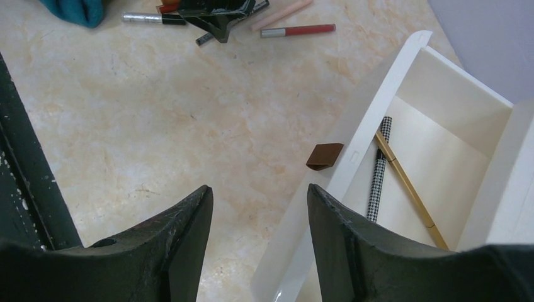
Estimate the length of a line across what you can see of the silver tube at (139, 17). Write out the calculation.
Actual size ~ 5.5 cm
Opposite edges: (122, 17), (162, 18)
Size in the image = sqrt((162 - 122)**2 + (18 - 17)**2) = 40 px
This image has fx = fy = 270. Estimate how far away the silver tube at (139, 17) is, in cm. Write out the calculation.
Distance = focal length * actual size / size in the image = 270 * 5.5 / 40 = 37.1 cm
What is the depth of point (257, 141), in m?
0.41
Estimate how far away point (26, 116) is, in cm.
35.6
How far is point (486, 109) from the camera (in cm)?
23.9
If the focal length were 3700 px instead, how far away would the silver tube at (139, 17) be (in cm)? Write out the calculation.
Distance = focal length * actual size / size in the image = 3700 * 5.5 / 40 = 508.8 cm
